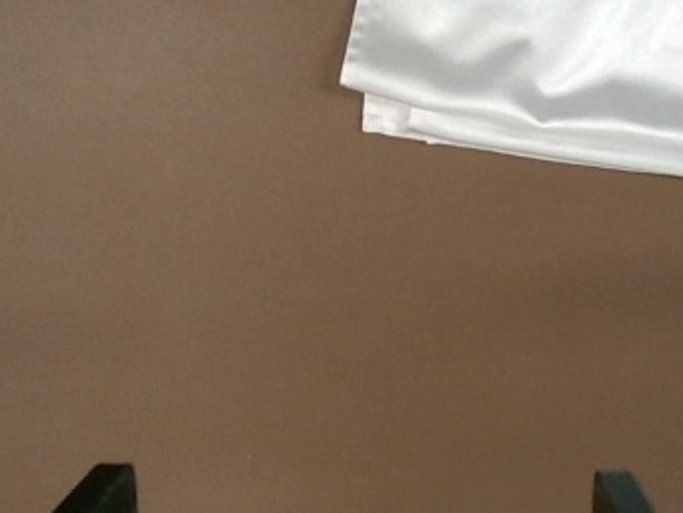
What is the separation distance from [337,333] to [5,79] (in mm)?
294

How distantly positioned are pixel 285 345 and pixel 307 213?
3.91 inches

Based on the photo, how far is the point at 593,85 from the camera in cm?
51.3

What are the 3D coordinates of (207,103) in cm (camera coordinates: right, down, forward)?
(-9.2, -10.7, 54.7)

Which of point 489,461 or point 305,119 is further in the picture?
point 489,461

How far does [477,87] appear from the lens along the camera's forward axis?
518 mm

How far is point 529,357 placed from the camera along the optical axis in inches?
22.19

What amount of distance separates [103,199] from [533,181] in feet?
1.004

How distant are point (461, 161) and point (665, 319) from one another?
0.189m

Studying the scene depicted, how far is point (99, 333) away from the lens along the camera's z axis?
58.9cm

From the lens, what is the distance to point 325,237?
55.9 centimetres

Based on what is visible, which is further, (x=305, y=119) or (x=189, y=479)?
(x=189, y=479)

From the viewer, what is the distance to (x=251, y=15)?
0.532 metres

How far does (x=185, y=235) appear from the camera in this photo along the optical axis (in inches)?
22.38

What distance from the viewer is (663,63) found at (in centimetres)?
50.8

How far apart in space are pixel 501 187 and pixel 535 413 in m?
0.171

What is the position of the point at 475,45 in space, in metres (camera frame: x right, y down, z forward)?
(0.092, -0.144, 0.515)

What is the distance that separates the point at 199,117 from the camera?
1.804ft

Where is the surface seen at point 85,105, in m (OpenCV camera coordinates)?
(-0.178, -0.106, 0.556)

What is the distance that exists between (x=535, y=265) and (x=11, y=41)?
39.9cm
